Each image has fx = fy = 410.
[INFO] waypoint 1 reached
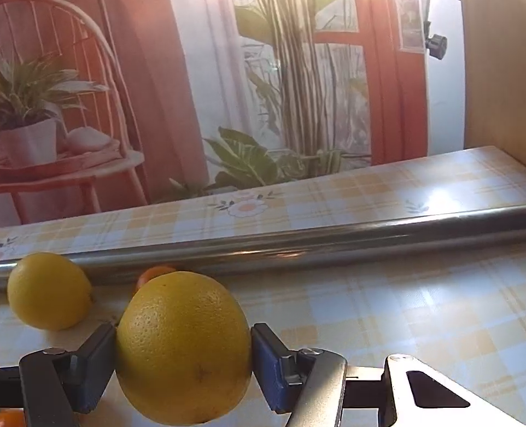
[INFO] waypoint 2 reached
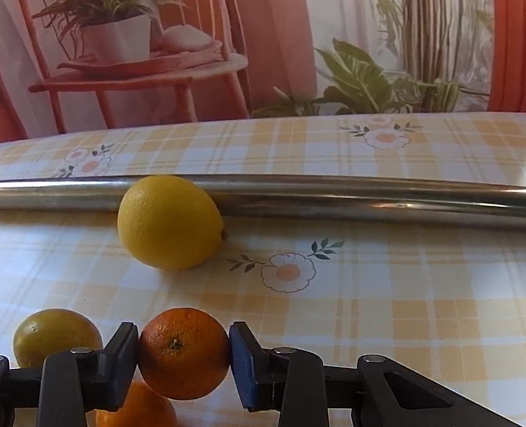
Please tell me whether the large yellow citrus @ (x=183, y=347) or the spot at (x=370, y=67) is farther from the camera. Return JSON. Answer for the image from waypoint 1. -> {"answer": "spot at (x=370, y=67)"}
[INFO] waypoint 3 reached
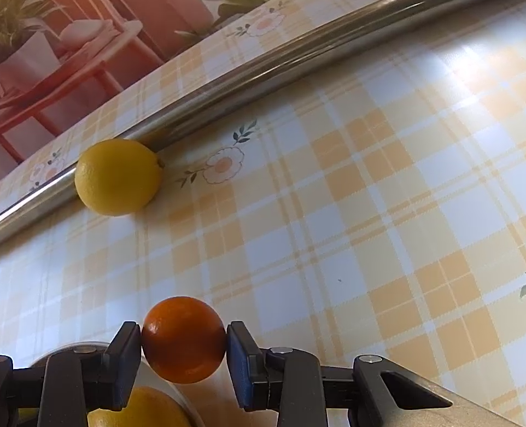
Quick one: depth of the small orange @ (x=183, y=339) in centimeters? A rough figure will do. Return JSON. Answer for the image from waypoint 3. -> {"answer_cm": 13}
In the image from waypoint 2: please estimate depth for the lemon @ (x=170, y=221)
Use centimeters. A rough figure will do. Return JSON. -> {"answer_cm": 22}
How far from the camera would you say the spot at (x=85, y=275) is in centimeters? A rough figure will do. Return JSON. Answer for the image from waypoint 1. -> {"answer_cm": 28}
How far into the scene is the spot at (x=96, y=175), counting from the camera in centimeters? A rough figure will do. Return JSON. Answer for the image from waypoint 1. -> {"answer_cm": 70}
